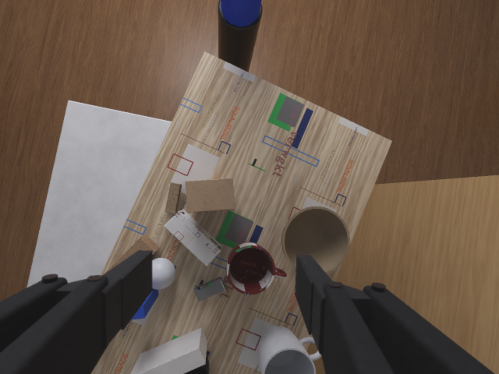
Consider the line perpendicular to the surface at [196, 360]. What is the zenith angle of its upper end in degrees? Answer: 0 deg
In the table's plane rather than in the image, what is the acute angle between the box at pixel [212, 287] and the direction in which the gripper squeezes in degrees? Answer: 23 deg
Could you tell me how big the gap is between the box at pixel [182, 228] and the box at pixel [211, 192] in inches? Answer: 0.6 inches
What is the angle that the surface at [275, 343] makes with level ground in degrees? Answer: 87 deg
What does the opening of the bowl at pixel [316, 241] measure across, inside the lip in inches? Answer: 4.7 inches
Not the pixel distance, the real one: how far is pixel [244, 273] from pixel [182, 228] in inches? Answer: 6.4 inches
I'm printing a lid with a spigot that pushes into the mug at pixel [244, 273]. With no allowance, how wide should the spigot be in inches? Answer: 3.1 inches
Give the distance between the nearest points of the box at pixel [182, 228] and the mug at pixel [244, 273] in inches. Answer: 0.8 inches
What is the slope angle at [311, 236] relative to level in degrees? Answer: 0 deg
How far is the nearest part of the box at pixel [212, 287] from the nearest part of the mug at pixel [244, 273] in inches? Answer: 0.8 inches
